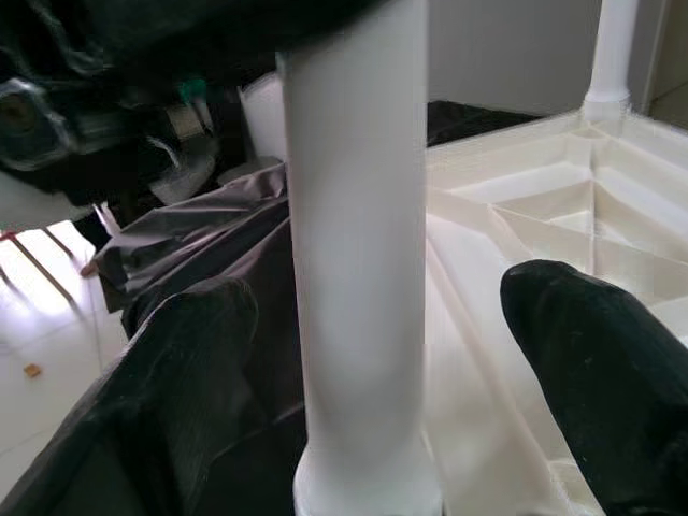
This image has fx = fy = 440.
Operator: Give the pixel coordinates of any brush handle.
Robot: No brush handle in this image.
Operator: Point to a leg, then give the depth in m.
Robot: x=355, y=270, 0.10 meters
